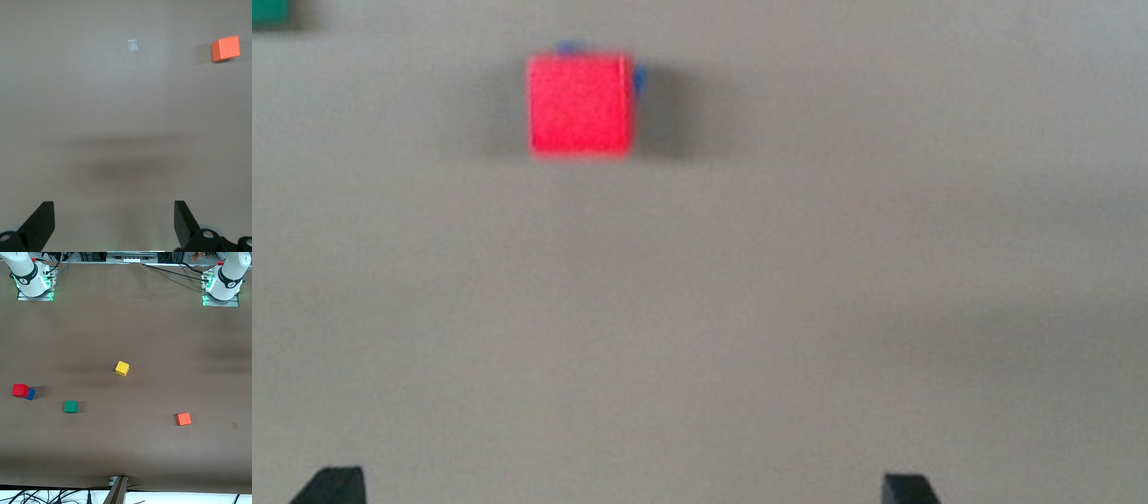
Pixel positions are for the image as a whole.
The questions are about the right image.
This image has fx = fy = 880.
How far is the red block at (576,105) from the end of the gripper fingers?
about 315 mm

